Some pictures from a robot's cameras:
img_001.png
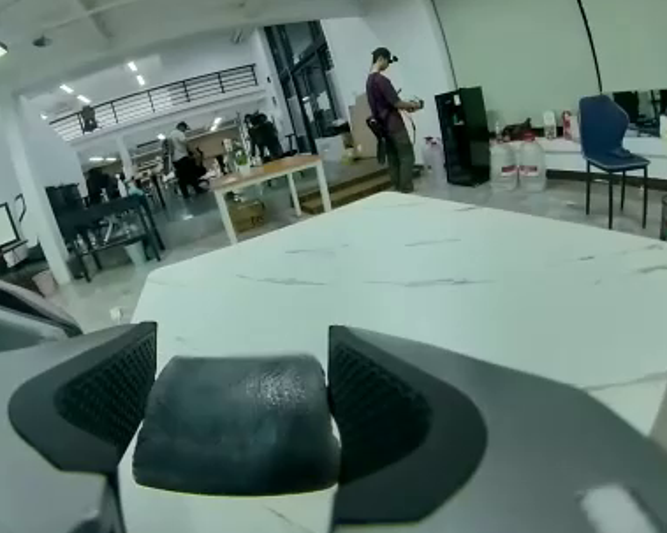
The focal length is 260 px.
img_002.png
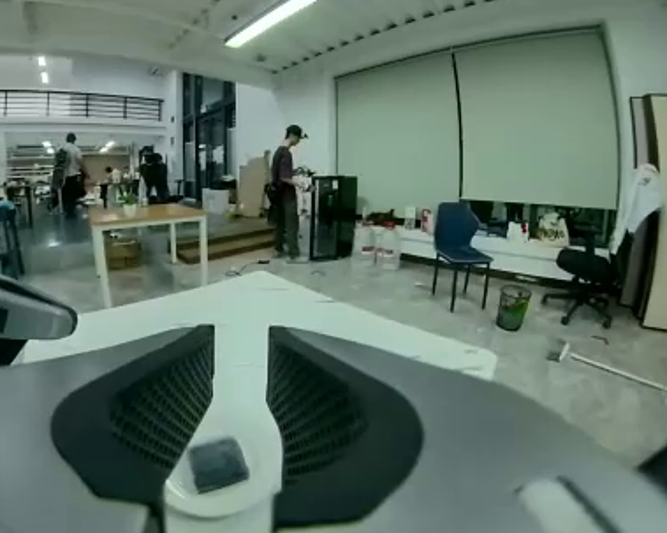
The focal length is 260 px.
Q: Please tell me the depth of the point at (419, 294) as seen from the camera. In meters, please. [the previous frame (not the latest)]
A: 0.37 meters.
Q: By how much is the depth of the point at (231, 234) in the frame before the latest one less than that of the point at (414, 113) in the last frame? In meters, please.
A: 1.02 meters.
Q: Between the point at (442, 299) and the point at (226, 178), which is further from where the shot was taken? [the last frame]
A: The point at (226, 178).
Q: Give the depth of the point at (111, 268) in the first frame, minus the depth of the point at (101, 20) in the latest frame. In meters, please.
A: 1.45 meters.
